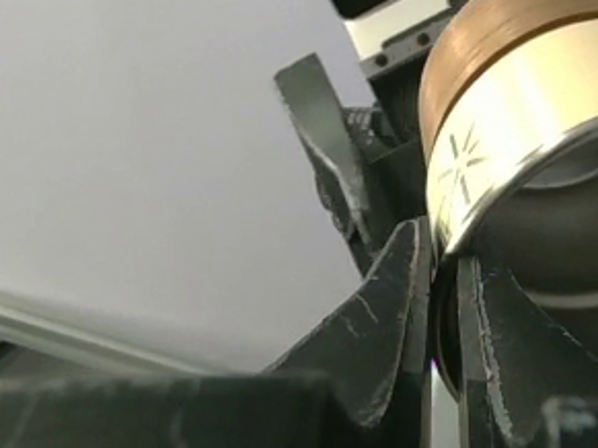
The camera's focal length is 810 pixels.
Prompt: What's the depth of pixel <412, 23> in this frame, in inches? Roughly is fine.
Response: 14

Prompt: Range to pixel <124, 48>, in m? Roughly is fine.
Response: 0.81

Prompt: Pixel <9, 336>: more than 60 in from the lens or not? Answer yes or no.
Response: no

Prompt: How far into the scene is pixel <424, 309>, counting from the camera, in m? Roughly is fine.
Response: 0.10

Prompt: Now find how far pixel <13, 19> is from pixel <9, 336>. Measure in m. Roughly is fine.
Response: 0.33

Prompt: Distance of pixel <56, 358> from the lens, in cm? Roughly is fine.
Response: 100

